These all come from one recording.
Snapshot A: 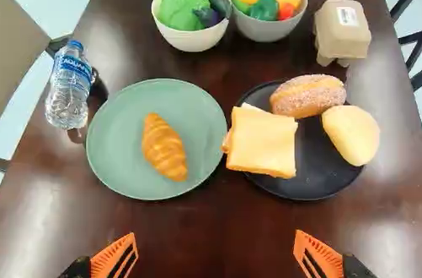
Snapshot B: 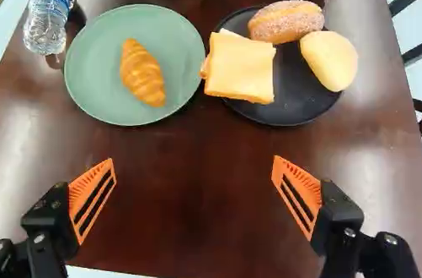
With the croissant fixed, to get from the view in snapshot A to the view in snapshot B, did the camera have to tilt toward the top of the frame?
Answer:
No
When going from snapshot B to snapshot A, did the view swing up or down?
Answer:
Up
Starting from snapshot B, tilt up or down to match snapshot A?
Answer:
Up
